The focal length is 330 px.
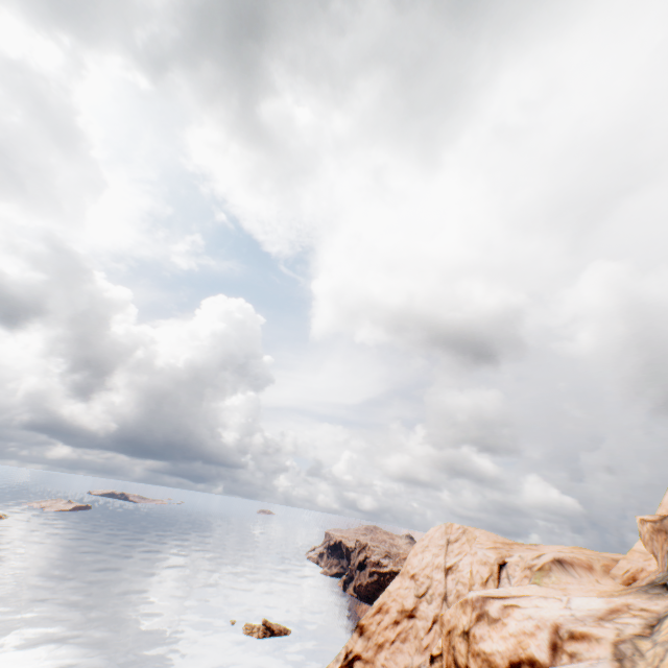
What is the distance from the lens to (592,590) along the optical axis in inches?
1167

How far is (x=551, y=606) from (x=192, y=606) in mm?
91085

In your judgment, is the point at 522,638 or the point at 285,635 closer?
the point at 522,638

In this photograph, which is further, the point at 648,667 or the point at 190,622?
the point at 190,622

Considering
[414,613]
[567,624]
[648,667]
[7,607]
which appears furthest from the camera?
[7,607]

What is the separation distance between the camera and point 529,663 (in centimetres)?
1625

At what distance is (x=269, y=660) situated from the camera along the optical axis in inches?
2408

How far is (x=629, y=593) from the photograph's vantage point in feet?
84.9

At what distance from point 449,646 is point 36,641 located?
73.8 meters

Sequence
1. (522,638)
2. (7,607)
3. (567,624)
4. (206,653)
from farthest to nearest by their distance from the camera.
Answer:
(7,607)
(206,653)
(522,638)
(567,624)

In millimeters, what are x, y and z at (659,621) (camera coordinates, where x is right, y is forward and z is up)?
(14183, 14570, -12544)

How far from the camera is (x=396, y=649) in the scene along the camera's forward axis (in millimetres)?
47156

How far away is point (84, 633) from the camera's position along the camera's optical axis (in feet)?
198

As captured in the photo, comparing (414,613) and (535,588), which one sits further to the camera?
(414,613)

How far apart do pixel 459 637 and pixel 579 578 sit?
797 inches

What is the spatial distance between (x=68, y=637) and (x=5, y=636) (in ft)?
29.9

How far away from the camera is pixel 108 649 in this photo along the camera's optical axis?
56.5 meters

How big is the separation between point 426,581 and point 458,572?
21.6 feet

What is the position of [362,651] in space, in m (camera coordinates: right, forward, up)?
(4.36, 50.72, -48.26)

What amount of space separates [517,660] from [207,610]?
287ft

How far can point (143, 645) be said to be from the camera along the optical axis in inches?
2340

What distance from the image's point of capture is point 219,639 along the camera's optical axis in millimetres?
65812

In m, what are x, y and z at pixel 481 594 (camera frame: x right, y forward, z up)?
(8.90, 20.12, -15.69)
